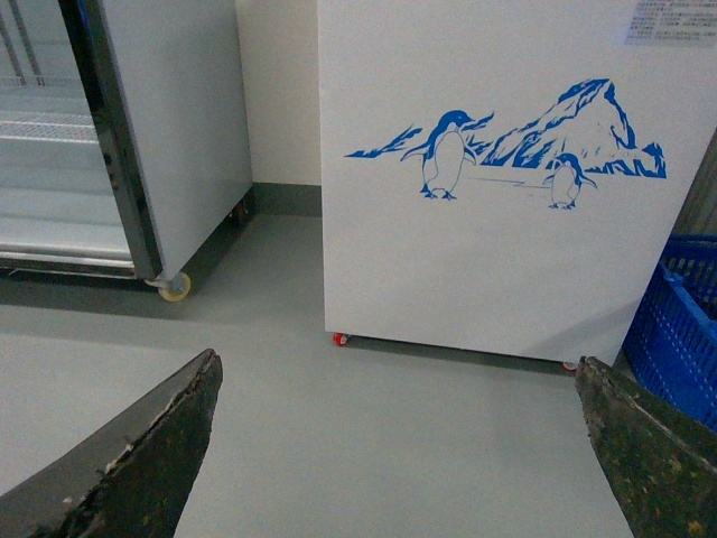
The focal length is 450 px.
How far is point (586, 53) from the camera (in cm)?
53.7
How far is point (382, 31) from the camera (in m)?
0.570
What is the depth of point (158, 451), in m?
0.075
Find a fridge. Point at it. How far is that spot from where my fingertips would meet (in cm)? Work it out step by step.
Where the fingertips would meet: at (397, 369), depth ≈ 10.2 cm
Fridge: at (513, 145), depth ≈ 59.8 cm
Forward = object depth - fingertip depth = 59.8 - 10.2 = 49.6 cm
Right of the fingertips ≈ 20.0 cm
Down from the fingertips ≈ -19.6 cm
Total distance = sqrt(forward^2 + right^2 + down^2) = sqrt(49.6^2 + 20.0^2 + (-19.6)^2) = 57.0 cm
